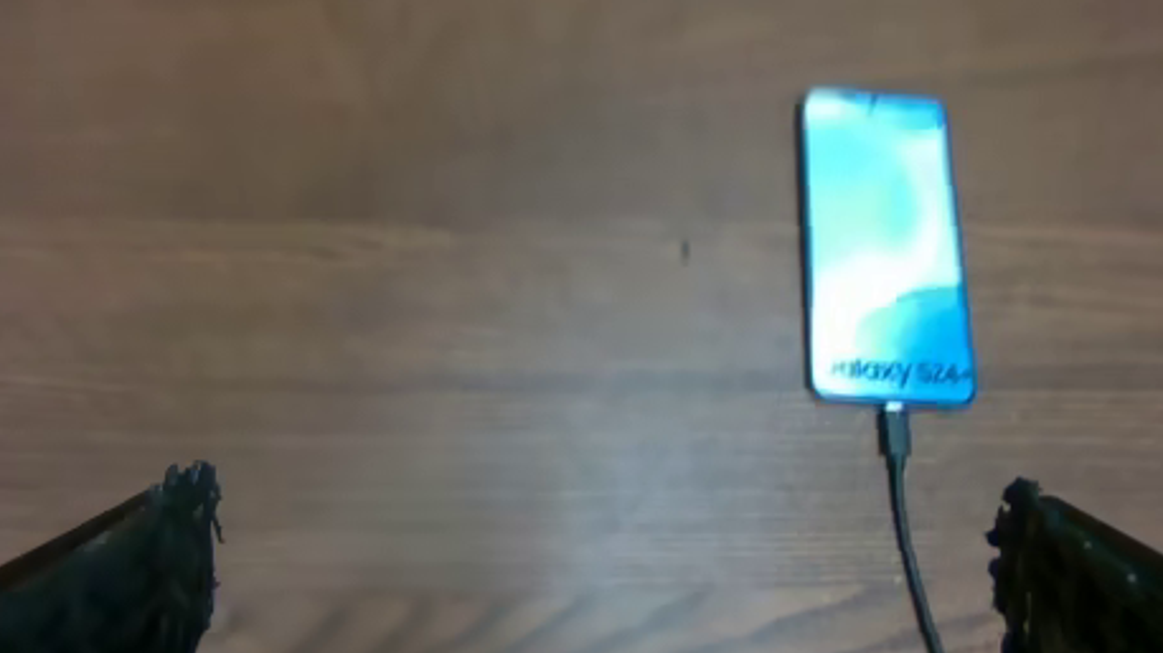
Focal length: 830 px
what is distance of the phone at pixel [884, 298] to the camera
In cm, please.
38.1 cm
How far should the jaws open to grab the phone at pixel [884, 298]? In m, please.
0.076 m
